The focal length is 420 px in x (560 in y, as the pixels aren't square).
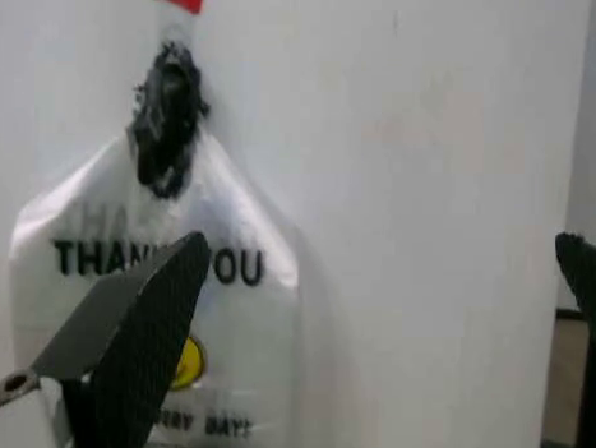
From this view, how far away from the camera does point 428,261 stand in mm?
508

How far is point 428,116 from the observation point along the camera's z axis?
499 millimetres

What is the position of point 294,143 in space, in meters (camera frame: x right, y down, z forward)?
(-0.003, -0.073, 0.506)

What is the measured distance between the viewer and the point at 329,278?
51.4 cm

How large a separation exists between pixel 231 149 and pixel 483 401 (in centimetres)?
40.2

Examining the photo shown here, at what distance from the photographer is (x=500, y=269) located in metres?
0.506

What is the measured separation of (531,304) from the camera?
0.507 m

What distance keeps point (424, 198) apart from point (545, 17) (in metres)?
0.226

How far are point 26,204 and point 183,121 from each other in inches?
8.58

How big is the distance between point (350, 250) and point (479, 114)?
0.205m

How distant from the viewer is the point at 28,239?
1.586ft

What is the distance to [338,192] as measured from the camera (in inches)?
19.98

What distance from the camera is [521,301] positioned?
507 mm

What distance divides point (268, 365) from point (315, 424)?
107mm

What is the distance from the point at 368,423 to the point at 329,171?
0.808ft

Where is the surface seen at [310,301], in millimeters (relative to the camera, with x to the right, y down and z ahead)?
(17, 73, 516)

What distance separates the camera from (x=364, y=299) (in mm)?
514

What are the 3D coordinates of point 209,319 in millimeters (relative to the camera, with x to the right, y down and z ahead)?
(-99, 82, 479)
